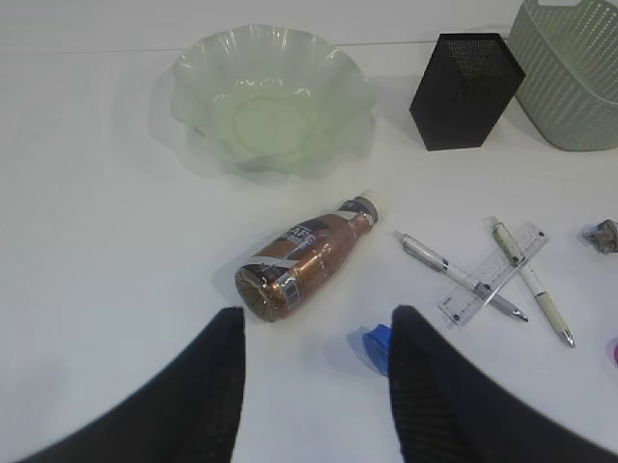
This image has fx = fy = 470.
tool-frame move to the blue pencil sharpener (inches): right by 2.0, down by 6.6, forward by 8.9
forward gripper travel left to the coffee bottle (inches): 10.1
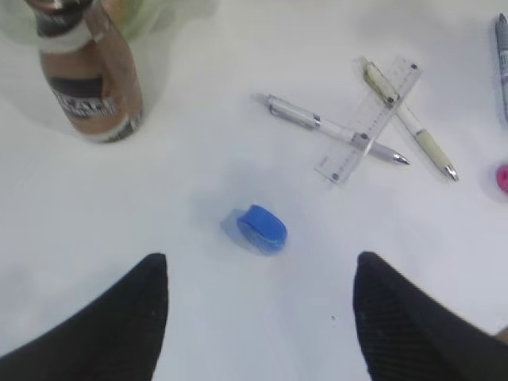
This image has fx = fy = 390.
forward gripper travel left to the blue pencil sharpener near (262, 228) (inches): 5.6
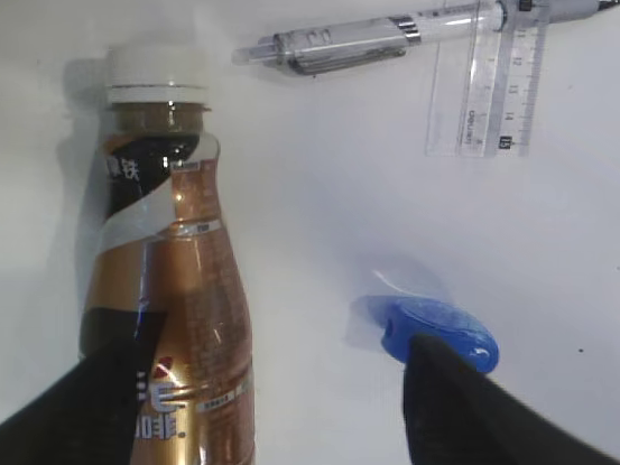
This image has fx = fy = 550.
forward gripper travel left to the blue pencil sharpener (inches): 3.0
